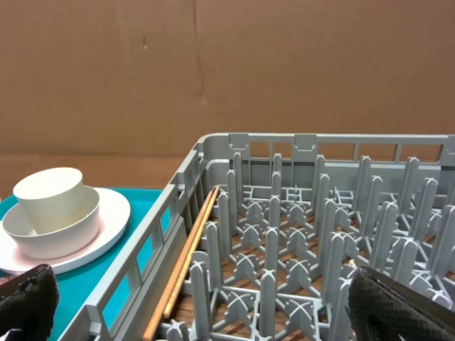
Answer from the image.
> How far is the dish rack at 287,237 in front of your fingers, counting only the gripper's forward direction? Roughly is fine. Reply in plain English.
Roughly 22 cm ahead of the tips.
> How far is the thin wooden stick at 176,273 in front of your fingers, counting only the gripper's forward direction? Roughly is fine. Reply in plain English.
Roughly 17 cm ahead of the tips.
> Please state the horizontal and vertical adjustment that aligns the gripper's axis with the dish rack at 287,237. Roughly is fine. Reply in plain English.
In the end effector's frame, pointing the fingers straight at the dish rack at 287,237 calls for a shift of 10 cm to the right and 15 cm down.
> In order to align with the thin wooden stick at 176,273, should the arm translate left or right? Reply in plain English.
Easy: left.
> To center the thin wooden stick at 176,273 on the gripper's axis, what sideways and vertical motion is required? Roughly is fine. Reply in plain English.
In the gripper's own frame, pointing the fingers straight at the thin wooden stick at 176,273 calls for a shift of 3 cm to the left and 16 cm down.
